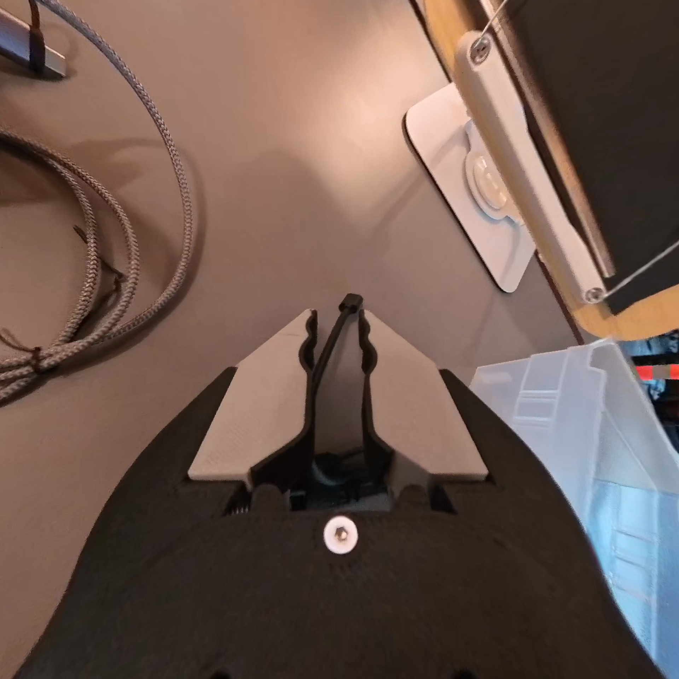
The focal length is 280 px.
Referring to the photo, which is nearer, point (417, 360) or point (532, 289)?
point (417, 360)

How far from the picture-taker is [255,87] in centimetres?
19.3

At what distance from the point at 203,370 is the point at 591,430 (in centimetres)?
21.9

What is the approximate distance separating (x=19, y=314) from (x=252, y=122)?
0.553 ft

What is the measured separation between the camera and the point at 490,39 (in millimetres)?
170

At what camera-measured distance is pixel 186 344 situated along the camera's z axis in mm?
149

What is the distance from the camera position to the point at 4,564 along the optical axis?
4.15 inches

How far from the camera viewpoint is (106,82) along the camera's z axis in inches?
5.76

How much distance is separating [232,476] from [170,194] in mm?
159

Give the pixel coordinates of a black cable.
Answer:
(332, 338)

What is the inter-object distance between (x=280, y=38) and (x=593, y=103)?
221 mm

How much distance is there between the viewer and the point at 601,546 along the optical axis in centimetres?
27.3

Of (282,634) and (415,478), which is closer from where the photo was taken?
(282,634)

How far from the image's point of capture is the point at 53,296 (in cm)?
12.4

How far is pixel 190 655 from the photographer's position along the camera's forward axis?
3.8 cm

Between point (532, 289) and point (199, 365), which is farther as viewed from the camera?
point (532, 289)

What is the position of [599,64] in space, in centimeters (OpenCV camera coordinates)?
(16.0, -17.0, 17.6)

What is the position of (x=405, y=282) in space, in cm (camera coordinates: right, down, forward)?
(5.7, -5.0, 24.5)
